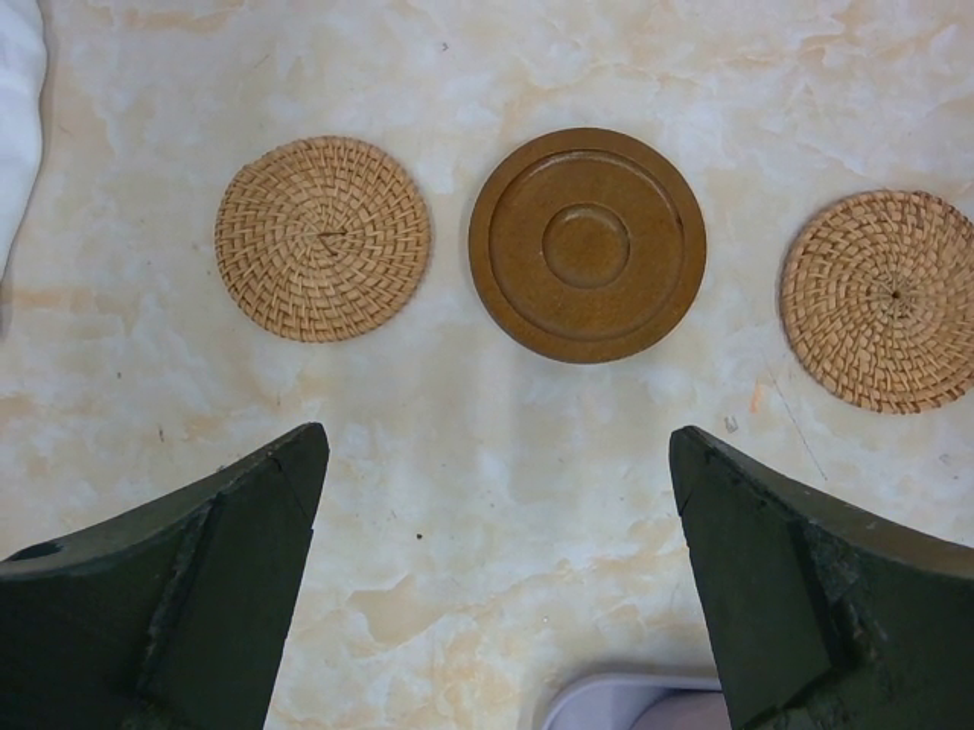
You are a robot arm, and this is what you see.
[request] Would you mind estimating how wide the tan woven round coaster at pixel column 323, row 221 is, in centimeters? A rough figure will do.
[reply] 10
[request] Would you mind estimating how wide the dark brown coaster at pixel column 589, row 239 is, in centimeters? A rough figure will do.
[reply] 11
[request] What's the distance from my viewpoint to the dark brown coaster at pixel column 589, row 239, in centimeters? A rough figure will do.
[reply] 28
